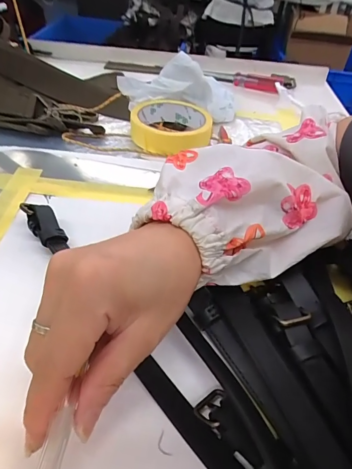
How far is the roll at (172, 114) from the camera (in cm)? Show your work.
Opposite edges: (130, 127), (212, 127)
True size ~ 9.6 cm
Apparent size = 212 - 130 = 82 px
Focal length ~ 360 px
Depth = focal length * true size / apparent size = 360 * 9.6 / 82 = 42.1 cm
